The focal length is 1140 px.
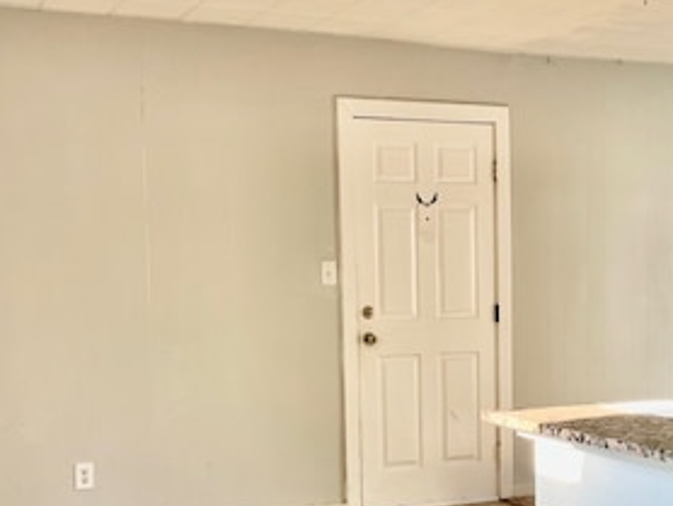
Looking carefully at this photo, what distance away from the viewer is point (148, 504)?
5025 mm

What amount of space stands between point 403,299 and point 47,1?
2.01 m

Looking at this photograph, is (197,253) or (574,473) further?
(197,253)

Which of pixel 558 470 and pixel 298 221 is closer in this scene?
pixel 558 470

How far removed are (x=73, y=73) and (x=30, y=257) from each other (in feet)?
2.58

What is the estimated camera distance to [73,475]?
4.91 metres

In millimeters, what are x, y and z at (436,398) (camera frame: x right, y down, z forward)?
(491, 710, 5502)

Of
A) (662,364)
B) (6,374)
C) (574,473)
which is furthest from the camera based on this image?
(662,364)

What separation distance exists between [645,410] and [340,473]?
123 inches

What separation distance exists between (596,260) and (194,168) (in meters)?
2.14

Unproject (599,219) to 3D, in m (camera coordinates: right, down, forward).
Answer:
(1.37, -0.18, 5.86)

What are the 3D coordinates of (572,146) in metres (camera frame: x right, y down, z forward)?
(1.21, -0.55, 5.82)

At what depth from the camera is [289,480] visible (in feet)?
17.2

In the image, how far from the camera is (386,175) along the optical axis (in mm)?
5429

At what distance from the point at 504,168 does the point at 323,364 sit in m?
1.34

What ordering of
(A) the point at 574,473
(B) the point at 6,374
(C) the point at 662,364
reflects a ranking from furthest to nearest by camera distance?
(C) the point at 662,364 → (B) the point at 6,374 → (A) the point at 574,473

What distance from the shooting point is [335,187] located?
5.34 meters

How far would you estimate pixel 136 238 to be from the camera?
5.02 metres

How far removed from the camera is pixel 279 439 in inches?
206

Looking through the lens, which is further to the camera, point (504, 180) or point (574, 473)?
point (504, 180)

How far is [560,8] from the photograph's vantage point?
473 centimetres

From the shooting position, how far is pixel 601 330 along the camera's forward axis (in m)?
5.86

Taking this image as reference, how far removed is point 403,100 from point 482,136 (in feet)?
1.48
